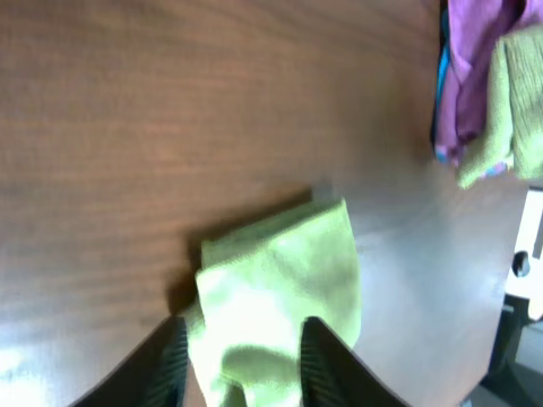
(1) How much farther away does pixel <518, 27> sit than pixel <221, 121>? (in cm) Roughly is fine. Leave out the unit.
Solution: 15
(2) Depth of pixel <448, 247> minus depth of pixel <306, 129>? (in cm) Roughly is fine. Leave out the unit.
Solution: 27
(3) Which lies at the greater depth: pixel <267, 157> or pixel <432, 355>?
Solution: pixel <432, 355>
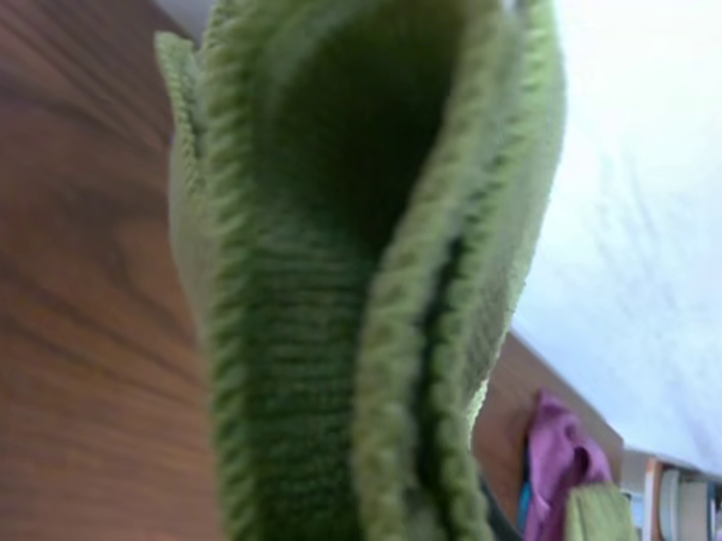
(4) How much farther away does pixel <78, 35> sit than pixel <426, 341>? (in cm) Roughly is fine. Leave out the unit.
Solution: 14
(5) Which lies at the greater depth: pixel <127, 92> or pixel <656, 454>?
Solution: pixel <656, 454>
